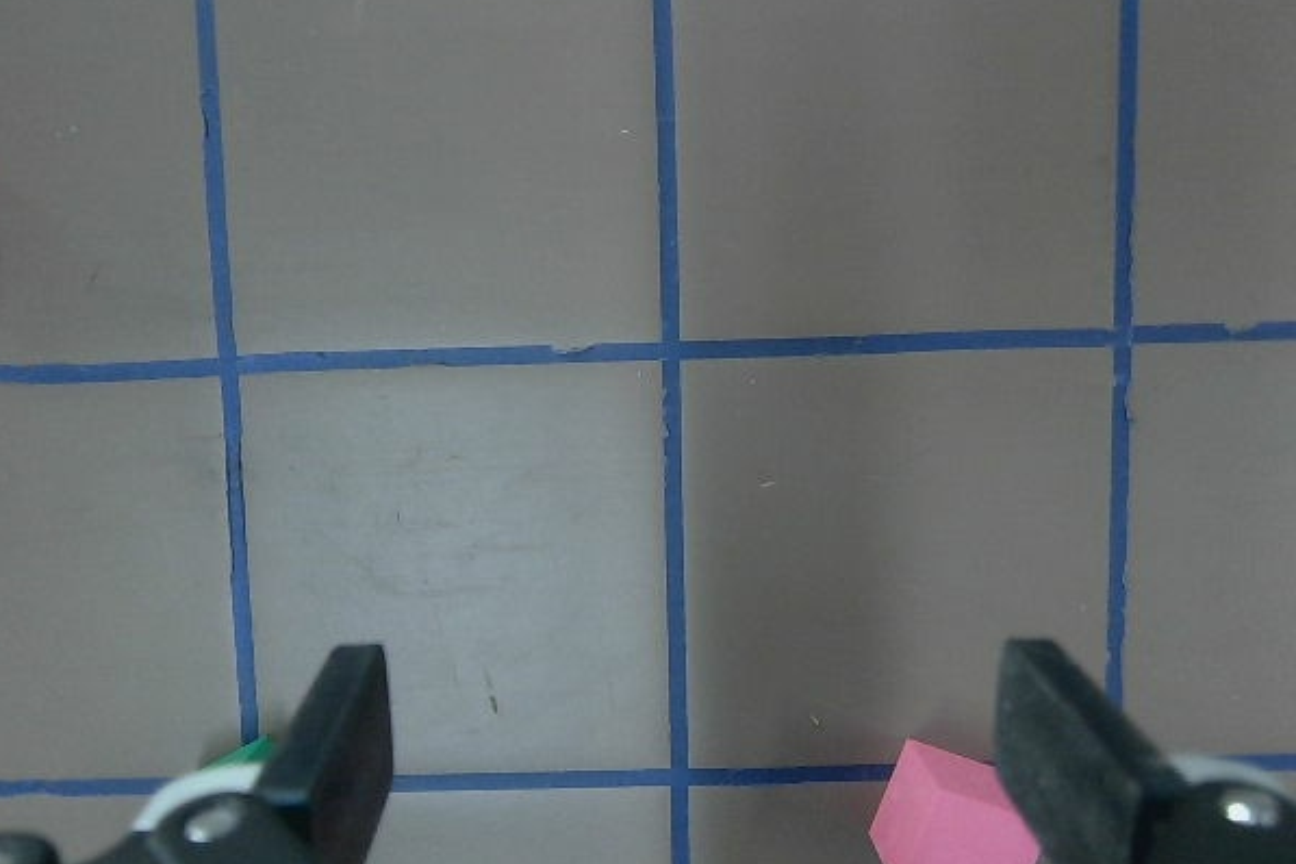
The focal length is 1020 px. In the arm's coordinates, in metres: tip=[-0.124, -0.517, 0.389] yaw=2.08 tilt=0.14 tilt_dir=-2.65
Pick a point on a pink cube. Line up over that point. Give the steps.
Pink cube: at (956, 845)
Going straight down, the gripper lands at: (656, 438)
Error right in the image ≈ 0.146 m
Error up in the image ≈ -0.198 m
Image right, in the arm's axes = (cos(yaw), sin(yaw)) = (cos(2.08), sin(2.08)) = (-0.487, 0.873)
Image up, in the arm's axes = (-sin(yaw), cos(yaw)) = (-0.873, -0.487)
Move = error right · image right + error up · image up = 0.146 · (-0.487, 0.873) + (-0.198) · (-0.873, -0.487) = (0.102, 0.224) m
New position = tip + move = (-0.124, -0.517) + (0.102, 0.224) = (-0.022, -0.293) m
Length of the move = √(0.102² + 0.224²) = 0.246 m
Lined up already (within 0.02 m)? 0.246 ≥ 0.02, so no
